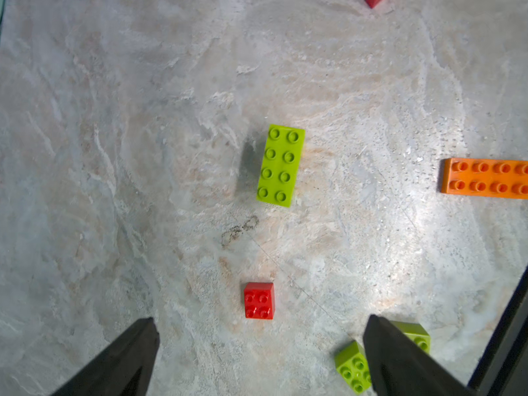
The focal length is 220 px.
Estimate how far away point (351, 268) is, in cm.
24.2
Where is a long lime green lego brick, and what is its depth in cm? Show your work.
Position in the image: (286, 139)
Edge pixels: (262, 161), (298, 169)
Size in the image = sqrt((298 - 262)^2 + (169 - 161)^2) = 37 px
Physical size ≈ 3.2 cm
Depth = focal length * physical size / size in the image = 220 * 3.2 / 37 = 19.0 cm
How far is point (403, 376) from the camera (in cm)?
7.2
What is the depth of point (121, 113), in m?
0.294
